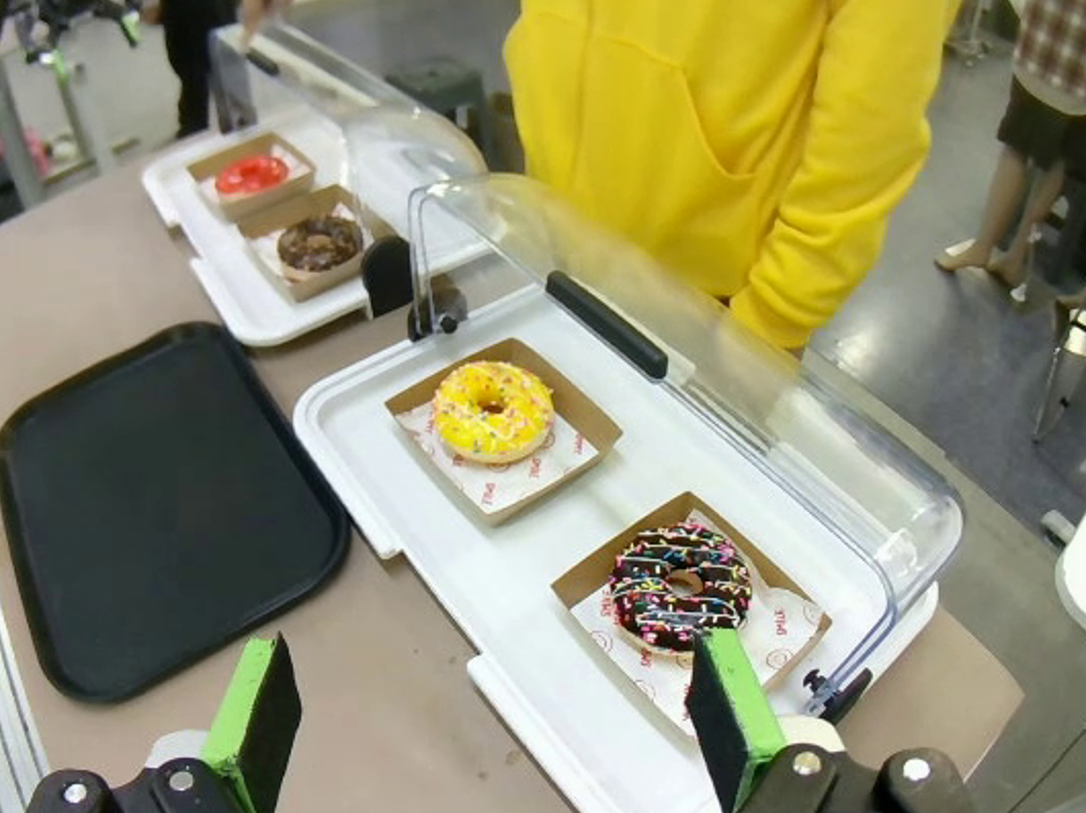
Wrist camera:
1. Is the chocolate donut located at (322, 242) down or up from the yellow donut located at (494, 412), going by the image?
Up.
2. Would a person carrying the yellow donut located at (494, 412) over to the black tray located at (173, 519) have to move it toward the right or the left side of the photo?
Left.
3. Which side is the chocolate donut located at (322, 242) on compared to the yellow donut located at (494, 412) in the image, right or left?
Left.
